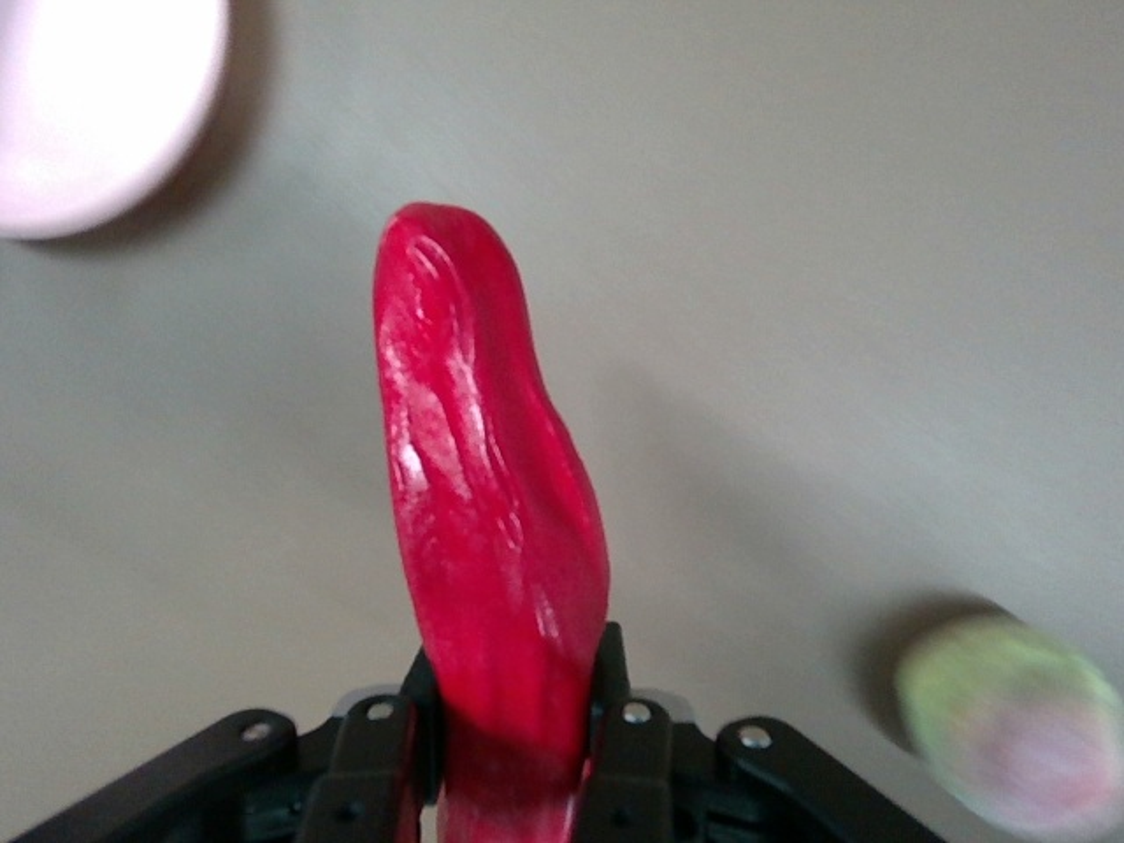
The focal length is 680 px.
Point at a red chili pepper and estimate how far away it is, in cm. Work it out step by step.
Pixel: (501, 540)
Edges: (399, 536), (597, 507)
Apparent size = √((597 - 399)² + (536 - 507)²) = 200 px
Physical size ≈ 3.5 cm
Depth = focal length · physical size / apparent size = 680 · 3.5 / 200 = 11.9 cm
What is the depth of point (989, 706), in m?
0.253
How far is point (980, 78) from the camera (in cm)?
28.0
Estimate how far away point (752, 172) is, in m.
0.293
